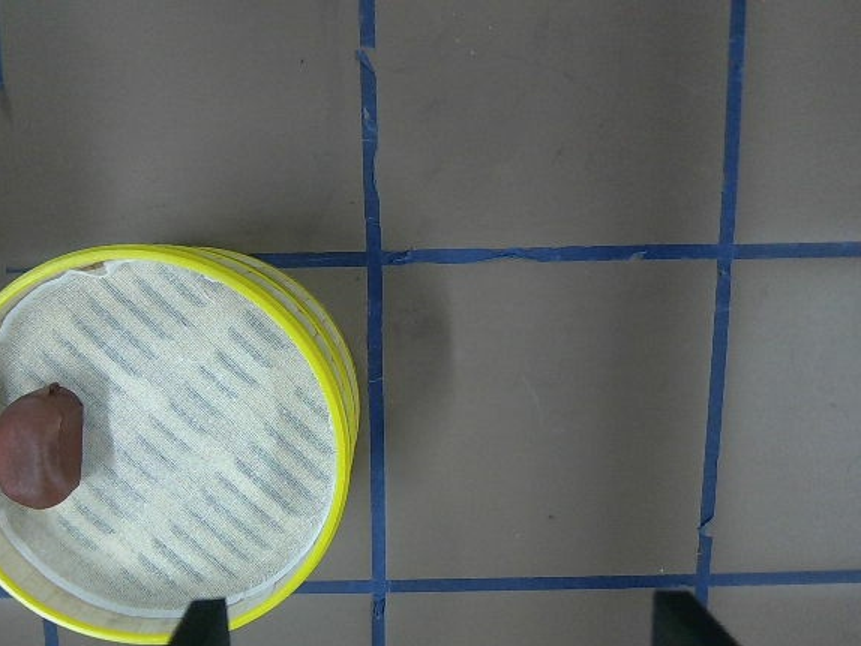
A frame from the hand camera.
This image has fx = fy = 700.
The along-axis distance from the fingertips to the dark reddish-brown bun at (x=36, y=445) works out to 21.1 centimetres.
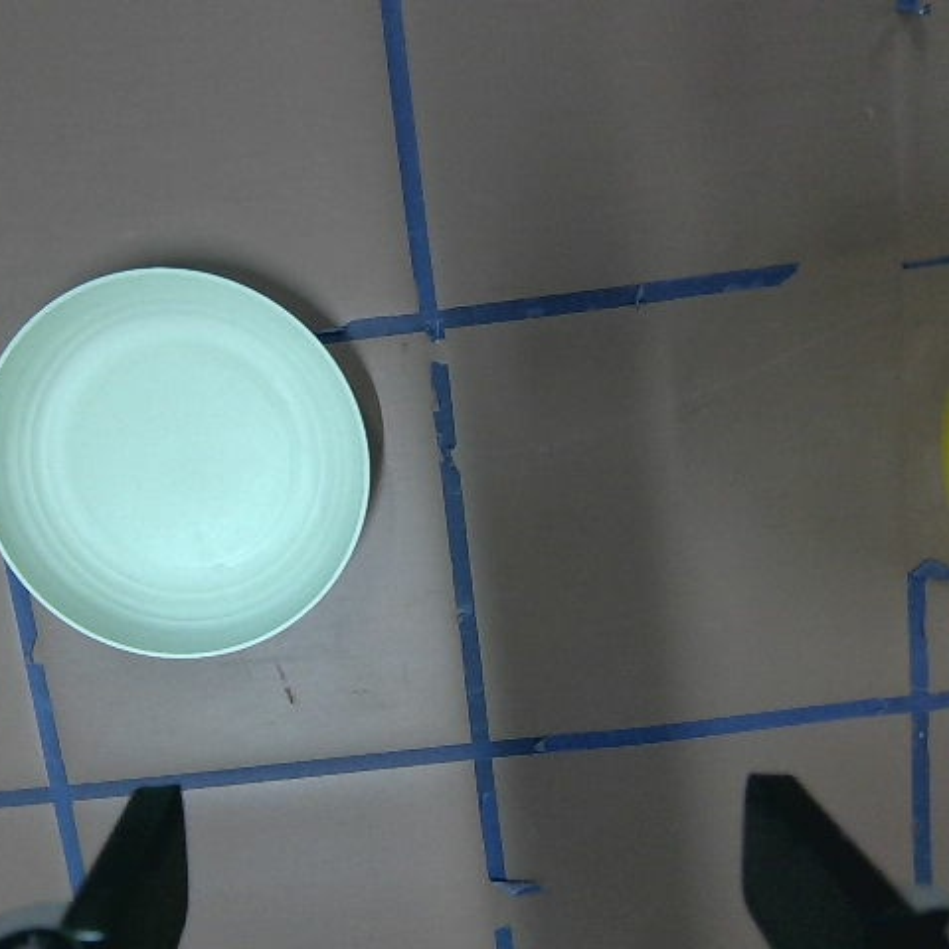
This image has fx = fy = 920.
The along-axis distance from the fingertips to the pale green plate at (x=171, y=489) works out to 32.7 centimetres.
